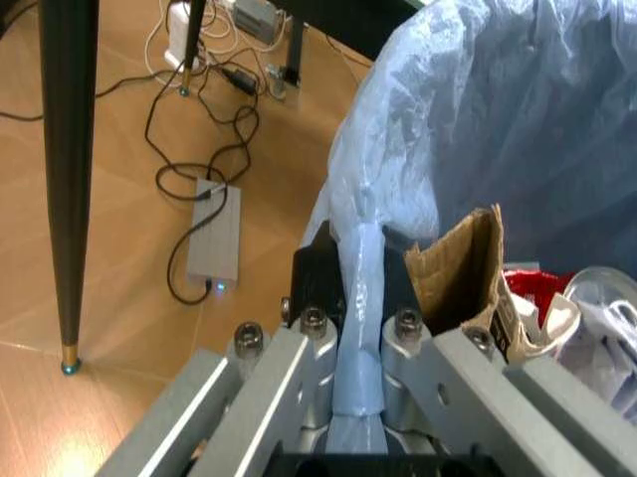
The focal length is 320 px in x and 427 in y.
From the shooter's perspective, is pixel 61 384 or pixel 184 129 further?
pixel 184 129

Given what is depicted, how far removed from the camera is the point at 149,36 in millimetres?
1176

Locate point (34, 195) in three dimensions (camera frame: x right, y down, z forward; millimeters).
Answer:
(-693, -87, 782)

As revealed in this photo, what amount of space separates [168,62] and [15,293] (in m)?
0.746

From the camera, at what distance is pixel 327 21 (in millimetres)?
232

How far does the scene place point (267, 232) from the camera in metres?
1.002

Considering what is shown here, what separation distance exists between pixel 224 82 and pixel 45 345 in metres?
0.863

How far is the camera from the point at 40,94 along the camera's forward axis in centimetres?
90.2

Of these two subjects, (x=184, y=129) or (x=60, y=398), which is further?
(x=184, y=129)

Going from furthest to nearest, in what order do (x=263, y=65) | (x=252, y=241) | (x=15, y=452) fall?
(x=263, y=65)
(x=252, y=241)
(x=15, y=452)

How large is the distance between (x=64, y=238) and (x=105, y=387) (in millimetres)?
336

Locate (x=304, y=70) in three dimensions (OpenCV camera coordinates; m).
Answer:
(-0.053, -0.592, 1.467)

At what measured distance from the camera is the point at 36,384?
2.059 feet

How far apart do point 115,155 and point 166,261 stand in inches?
11.86

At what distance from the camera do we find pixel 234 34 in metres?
1.371

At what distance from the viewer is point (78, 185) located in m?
0.399

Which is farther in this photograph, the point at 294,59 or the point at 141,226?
the point at 294,59

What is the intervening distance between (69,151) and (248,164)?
73.8 centimetres

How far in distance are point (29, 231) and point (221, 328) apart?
47.3 centimetres

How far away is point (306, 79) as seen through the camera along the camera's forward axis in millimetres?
1444

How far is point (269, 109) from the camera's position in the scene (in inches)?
49.52

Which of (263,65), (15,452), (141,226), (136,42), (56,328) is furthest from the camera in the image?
(263,65)

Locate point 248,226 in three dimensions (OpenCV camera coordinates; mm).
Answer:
(-206, -37, 985)
